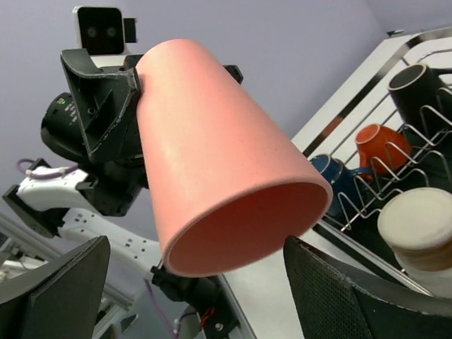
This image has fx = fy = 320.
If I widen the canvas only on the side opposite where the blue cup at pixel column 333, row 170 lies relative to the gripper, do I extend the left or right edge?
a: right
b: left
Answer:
b
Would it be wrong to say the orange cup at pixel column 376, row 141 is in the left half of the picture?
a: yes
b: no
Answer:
a
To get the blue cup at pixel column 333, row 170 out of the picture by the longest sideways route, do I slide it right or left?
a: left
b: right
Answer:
a
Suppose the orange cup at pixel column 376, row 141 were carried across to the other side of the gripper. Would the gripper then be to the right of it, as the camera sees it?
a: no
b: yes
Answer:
b
